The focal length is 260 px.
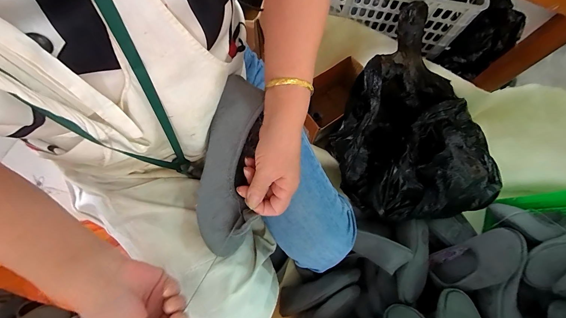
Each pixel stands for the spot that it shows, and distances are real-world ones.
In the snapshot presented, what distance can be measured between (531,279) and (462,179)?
257 millimetres

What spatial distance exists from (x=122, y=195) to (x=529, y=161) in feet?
3.582

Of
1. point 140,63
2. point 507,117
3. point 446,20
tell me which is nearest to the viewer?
point 140,63

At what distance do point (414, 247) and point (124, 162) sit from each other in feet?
2.070

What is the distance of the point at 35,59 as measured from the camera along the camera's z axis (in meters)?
0.164

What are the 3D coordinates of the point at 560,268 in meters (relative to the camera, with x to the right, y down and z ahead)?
(0.581, 0.230, 0.552)

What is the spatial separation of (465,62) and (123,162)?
3.128 ft

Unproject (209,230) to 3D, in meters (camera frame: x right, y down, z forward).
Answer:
(-0.095, 0.092, 0.338)

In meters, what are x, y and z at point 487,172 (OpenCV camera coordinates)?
(0.502, 0.034, 0.650)

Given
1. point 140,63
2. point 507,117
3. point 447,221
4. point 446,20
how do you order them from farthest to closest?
point 507,117 > point 446,20 > point 447,221 > point 140,63

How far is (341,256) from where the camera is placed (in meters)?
0.382

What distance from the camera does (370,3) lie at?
0.758m

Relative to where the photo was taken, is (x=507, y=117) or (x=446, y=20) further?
(x=507, y=117)

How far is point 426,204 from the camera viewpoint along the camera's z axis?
605mm

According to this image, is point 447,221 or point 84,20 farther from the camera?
point 447,221

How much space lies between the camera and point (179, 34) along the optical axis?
8.14 inches

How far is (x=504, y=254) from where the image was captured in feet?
1.800

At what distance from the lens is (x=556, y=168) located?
813mm

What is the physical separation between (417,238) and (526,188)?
14.69 inches

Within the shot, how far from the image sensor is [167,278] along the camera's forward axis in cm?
32.2

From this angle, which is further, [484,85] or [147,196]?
[484,85]

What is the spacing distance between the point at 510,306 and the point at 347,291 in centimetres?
34.4

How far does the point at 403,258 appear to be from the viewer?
0.594 m
